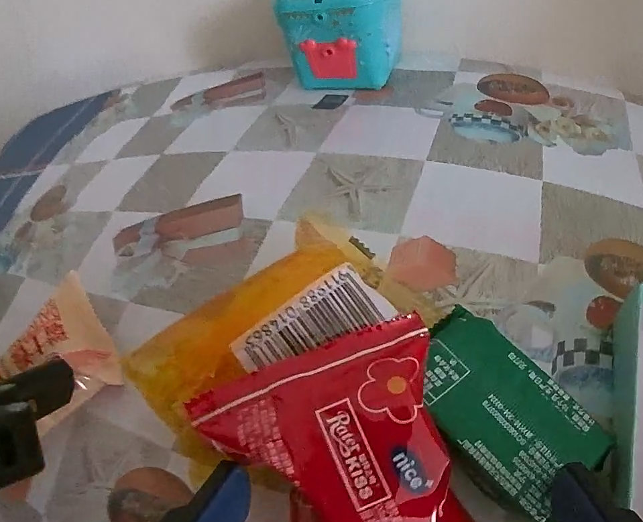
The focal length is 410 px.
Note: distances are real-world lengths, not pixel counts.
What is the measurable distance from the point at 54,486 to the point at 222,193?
0.19 m

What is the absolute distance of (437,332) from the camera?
133mm

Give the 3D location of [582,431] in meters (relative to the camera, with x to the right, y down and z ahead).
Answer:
(0.079, 0.050, 0.099)

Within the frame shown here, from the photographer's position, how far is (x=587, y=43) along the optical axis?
0.823ft

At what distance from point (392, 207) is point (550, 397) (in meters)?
0.13

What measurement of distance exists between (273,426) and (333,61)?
26.2 centimetres

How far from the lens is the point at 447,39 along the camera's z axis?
0.30m

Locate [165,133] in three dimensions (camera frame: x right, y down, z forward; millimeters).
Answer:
(-134, -112, 324)

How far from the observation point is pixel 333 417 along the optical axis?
0.10m

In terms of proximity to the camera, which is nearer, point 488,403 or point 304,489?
point 304,489

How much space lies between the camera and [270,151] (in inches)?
10.39

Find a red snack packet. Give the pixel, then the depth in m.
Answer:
(364,467), 0.091 m

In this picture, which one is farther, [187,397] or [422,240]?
[422,240]

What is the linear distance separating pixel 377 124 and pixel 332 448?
21.7 centimetres

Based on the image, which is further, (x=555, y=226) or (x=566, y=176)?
(x=566, y=176)

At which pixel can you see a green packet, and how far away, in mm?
(505,407), 110 mm

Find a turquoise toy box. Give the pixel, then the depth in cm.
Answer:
(340, 28), 25.2 cm

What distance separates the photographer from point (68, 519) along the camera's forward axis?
0.14 m

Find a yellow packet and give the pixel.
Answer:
(243, 346)

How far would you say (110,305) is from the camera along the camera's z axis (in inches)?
8.33

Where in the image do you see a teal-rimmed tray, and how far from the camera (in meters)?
(632, 373), 0.105 meters

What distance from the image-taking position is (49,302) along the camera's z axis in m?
0.17
